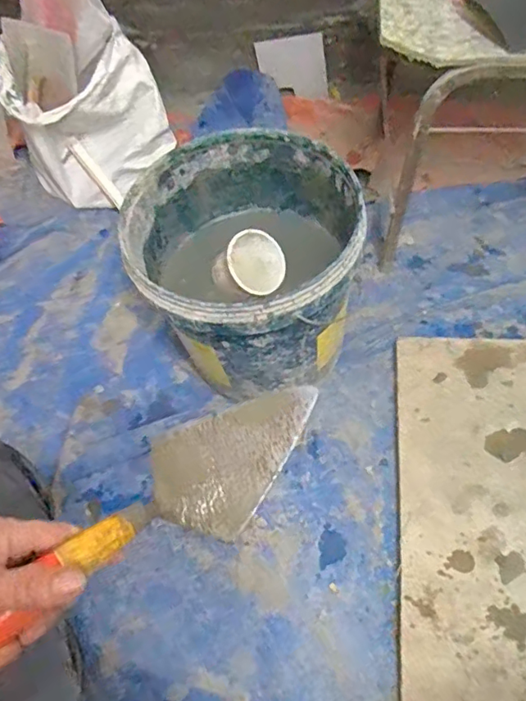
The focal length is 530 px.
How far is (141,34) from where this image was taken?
1135 millimetres

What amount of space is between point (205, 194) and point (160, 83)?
22.37 inches

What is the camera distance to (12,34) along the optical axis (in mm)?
978

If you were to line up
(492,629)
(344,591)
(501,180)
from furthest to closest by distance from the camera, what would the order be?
1. (501,180)
2. (344,591)
3. (492,629)

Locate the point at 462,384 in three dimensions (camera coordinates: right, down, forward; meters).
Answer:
(0.322, 0.055, 0.823)

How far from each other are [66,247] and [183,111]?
17.24 inches

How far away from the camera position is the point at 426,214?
103.1cm

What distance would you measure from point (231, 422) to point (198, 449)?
0.118ft

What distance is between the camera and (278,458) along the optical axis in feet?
1.490

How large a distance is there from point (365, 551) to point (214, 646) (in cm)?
23.7

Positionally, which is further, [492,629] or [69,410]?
[69,410]

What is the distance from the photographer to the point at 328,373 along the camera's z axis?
885 millimetres

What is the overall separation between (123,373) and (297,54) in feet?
2.636

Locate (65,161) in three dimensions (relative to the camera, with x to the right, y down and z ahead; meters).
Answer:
(-0.392, -0.379, 1.091)

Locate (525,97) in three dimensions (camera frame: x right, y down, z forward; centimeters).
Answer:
(52.5, -50.4, 101.7)

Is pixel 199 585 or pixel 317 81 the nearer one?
pixel 199 585

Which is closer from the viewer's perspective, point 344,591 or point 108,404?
point 344,591

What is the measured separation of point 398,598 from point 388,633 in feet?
0.148

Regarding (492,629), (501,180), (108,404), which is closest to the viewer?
(492,629)

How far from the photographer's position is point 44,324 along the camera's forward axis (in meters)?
1.016

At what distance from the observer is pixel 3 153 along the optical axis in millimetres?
1270

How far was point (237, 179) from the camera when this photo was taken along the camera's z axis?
31.46 inches

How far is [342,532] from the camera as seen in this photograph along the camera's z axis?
756 mm
